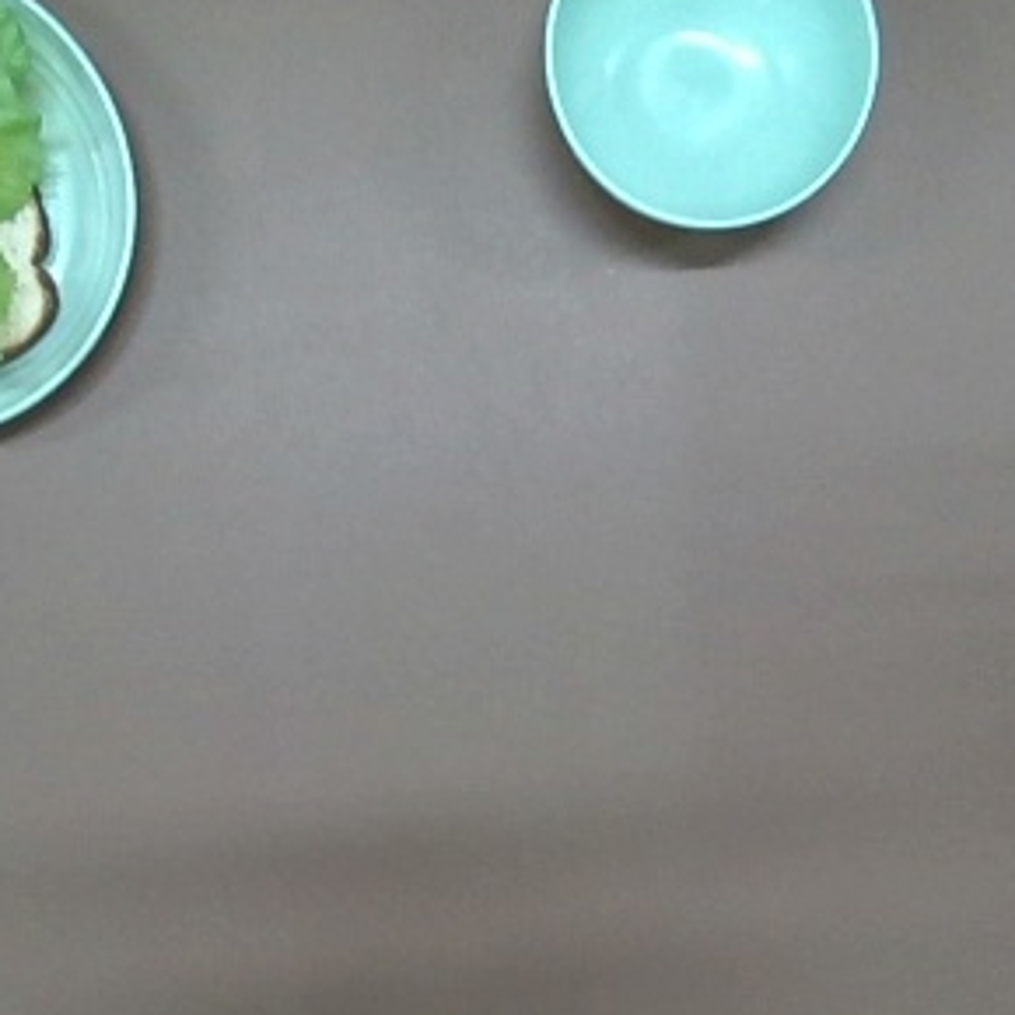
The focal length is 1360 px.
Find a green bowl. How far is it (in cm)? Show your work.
Pixel: (712, 26)
Endpoints: (547, 54), (876, 54)
Span in the image = 876 - 547 = 329 px
True span ≈ 13.3 cm
Distance from the camera = focal length × true span / span in the image = 1360 × 13.3 / 329 = 55.0 cm
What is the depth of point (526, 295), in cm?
59.8
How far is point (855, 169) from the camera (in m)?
0.597
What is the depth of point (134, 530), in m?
0.604
